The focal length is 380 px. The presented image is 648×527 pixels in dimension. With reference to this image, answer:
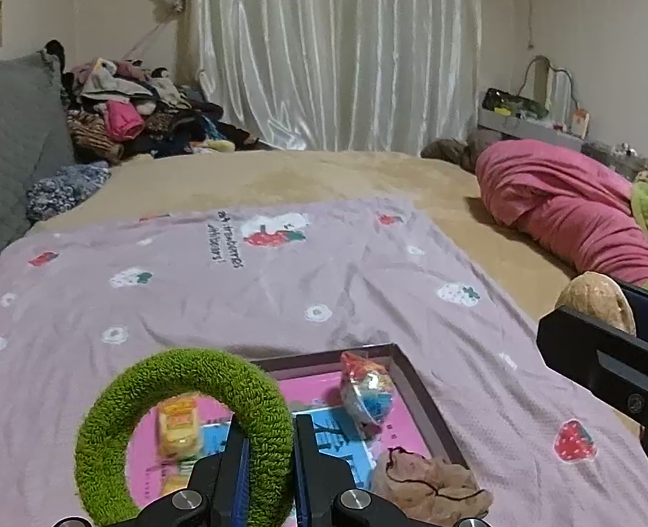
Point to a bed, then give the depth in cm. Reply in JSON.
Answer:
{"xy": [343, 177], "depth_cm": 119.0}

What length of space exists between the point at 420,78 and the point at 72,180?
2.506m

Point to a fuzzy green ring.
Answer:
(183, 435)

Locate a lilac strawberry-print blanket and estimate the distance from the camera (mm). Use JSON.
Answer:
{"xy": [220, 287], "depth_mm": 550}

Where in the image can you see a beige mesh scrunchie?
(432, 487)

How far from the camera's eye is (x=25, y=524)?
19.6 centimetres

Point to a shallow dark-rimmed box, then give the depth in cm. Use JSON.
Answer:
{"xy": [424, 401], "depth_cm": 36.9}

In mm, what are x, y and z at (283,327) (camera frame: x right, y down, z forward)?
(-51, 81, 475)

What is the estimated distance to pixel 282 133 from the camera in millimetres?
2300

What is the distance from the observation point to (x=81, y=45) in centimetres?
182.2

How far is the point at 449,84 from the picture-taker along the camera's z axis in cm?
271.1

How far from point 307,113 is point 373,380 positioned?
2.350 m

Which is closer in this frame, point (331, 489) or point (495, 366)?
point (331, 489)

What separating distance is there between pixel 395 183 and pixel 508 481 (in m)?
0.990

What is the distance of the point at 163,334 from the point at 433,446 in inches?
13.59

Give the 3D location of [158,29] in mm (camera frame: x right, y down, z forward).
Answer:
(-996, -1598, 1987)

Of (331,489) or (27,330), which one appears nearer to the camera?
(331,489)

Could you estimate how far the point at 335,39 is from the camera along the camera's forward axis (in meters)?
2.286

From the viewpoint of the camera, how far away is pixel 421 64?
8.424ft

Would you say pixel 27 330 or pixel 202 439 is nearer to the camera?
pixel 202 439

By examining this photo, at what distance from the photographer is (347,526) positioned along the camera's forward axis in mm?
67

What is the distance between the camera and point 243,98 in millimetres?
2227
